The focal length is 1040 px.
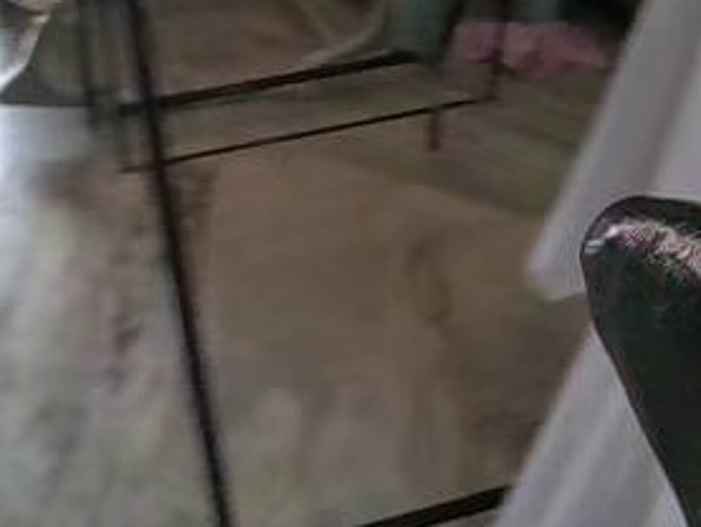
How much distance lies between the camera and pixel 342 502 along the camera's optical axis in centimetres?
100.8

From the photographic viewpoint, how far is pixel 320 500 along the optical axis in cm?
100.9

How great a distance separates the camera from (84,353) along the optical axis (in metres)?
1.144

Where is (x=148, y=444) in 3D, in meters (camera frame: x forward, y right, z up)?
(1.050, -0.207, -0.184)

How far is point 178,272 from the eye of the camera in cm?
80.9

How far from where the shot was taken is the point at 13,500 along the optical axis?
99.6 cm

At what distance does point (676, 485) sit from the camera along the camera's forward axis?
0.096 meters

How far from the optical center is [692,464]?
0.301 feet

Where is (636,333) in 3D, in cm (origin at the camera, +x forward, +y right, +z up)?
(10.2, 2.7, -0.6)

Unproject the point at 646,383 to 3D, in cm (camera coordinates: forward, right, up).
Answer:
(10.0, 2.7, -1.1)

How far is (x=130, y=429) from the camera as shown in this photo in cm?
106.3

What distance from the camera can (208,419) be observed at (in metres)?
0.852
